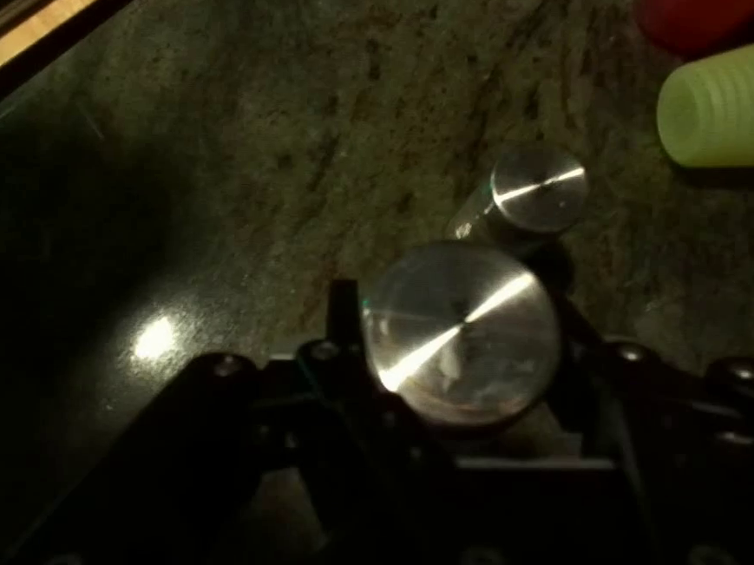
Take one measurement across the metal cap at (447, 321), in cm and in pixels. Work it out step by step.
True span ≈ 4.3 cm
Opposite edges: (383, 275), (543, 392)
Apparent span = √((543 − 383)² + (392 − 275)²) = 198 px
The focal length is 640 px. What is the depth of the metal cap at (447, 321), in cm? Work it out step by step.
Distance = focal length × true span ÷ apparent span = 640 × 4.3 ÷ 198 = 13.9 cm
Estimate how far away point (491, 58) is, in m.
0.397
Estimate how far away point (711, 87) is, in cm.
33.6
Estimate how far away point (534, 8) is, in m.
0.410
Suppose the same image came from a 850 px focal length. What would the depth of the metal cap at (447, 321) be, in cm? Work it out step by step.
Distance = focal length × true span ÷ apparent span = 850 × 4.3 ÷ 198 = 18.5 cm
